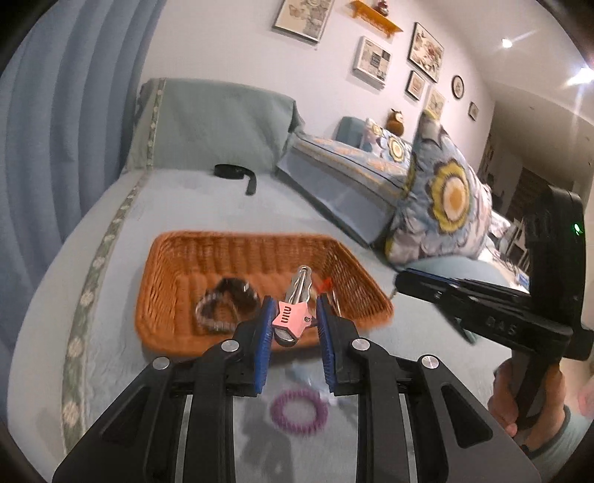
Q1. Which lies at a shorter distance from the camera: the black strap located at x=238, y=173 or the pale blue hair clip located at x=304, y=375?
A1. The pale blue hair clip

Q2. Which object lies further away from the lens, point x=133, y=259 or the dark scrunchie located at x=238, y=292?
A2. Point x=133, y=259

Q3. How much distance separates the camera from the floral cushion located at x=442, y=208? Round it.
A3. 45 cm

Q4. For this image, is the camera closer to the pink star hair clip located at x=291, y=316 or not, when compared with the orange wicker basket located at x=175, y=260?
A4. Yes

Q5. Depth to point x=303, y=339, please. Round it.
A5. 20 cm

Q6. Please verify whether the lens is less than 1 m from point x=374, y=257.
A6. Yes

